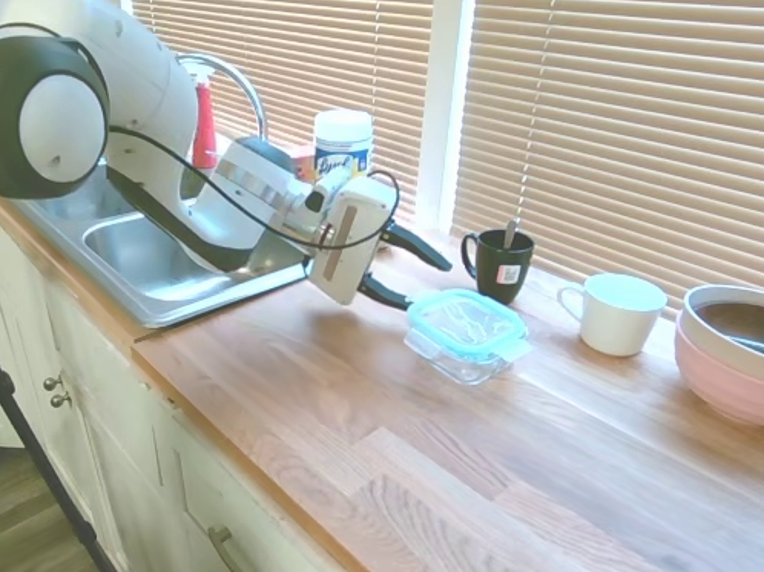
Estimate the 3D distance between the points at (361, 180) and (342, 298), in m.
0.187
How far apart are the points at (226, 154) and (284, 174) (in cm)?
7.7
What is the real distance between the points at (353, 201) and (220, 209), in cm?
17.2
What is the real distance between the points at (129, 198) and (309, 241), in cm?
27.3
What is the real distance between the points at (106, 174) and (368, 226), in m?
0.337
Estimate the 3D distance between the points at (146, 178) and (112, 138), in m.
0.060
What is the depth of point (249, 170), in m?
0.742
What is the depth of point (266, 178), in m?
0.748
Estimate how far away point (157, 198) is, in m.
0.644
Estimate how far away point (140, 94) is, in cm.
54.2
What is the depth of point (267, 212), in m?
0.771
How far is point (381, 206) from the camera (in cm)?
76.6
